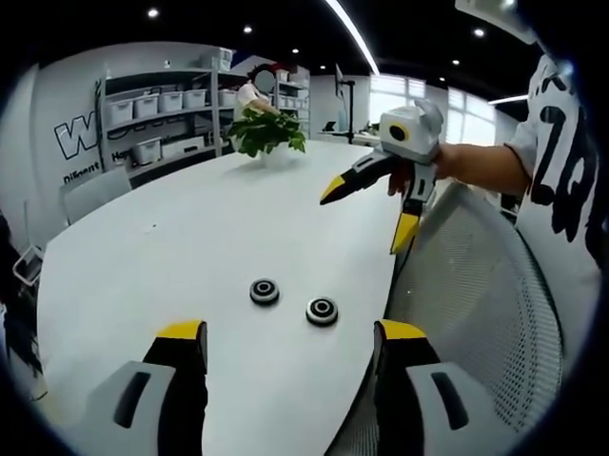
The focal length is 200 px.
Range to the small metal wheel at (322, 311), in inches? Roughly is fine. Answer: 10 in
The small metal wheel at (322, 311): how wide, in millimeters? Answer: 42 mm
